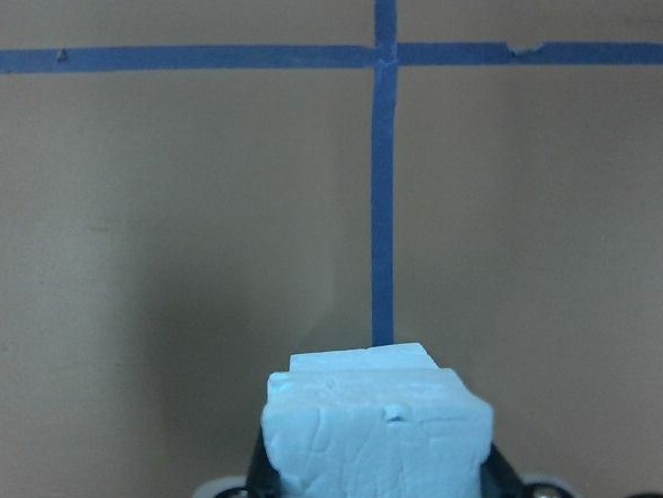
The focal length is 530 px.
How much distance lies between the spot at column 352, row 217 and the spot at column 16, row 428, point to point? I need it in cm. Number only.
18.5

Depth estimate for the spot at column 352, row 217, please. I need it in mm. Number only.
240

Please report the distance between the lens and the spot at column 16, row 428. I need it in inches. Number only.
9.6

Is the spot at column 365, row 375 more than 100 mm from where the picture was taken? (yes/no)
yes

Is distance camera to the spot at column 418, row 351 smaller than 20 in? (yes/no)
yes

